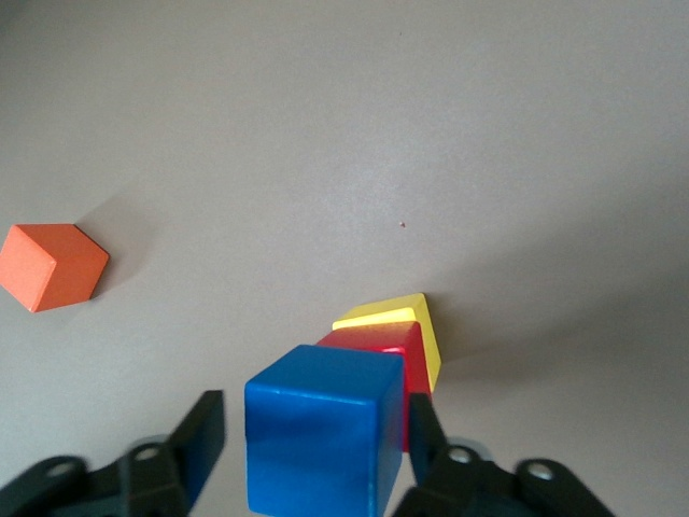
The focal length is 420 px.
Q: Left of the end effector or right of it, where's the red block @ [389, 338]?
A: Right.
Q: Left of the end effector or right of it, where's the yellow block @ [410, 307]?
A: Right.
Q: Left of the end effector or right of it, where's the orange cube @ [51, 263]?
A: Left.
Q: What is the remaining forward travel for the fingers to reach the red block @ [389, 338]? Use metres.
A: 0.026 metres.
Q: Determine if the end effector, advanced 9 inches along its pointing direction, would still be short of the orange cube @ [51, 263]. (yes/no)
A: No.
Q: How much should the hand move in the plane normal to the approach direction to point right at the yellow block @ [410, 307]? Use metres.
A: 0.046 metres right / 0.027 metres up.
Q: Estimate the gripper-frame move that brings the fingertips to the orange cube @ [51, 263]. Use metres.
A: 0.198 metres left / 0.042 metres up / 0.137 metres forward.
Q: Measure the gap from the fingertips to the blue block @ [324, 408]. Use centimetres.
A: 3.6 centimetres.
